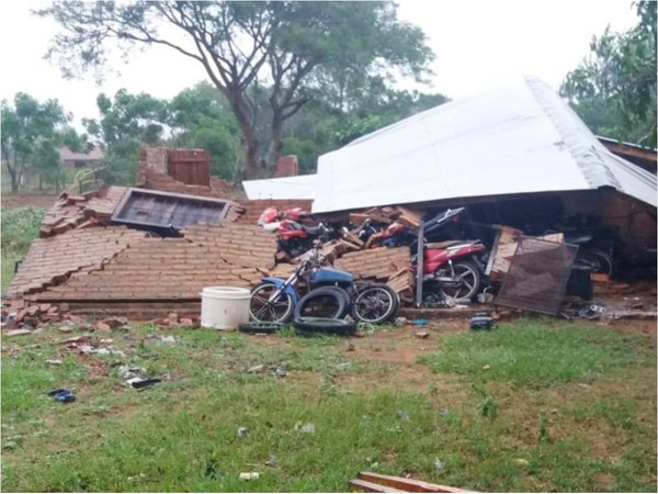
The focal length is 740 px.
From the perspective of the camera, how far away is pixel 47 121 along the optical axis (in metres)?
19.9

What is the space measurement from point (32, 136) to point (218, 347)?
48.8 ft

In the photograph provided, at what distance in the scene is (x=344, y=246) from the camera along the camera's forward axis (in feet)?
34.7

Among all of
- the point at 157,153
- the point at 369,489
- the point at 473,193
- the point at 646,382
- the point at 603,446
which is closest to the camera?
the point at 369,489

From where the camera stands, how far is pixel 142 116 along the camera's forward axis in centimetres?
2217

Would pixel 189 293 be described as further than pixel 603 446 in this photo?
Yes

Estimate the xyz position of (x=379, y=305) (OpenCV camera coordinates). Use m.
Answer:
(0.63, 0.72, 9.02)

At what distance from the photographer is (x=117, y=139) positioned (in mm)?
22016

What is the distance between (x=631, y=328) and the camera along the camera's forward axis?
8492 mm

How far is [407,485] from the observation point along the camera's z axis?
143 inches

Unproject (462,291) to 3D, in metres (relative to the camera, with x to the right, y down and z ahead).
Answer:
(1.79, 0.60, 9.91)

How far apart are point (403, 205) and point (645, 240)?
4094 millimetres

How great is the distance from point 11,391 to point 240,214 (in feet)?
24.3

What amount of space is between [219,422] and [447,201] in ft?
23.7

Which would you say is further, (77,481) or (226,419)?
(226,419)

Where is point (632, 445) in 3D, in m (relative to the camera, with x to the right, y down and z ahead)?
(1.84, 1.20, 4.46)

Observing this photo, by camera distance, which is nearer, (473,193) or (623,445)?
(623,445)

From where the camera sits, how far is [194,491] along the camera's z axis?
3605 millimetres

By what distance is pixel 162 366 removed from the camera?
6.20 meters

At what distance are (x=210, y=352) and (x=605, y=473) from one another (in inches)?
155

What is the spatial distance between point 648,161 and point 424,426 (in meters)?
11.4

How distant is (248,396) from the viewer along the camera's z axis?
5.18m

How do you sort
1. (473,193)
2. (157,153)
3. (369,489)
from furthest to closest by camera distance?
(157,153) > (473,193) > (369,489)
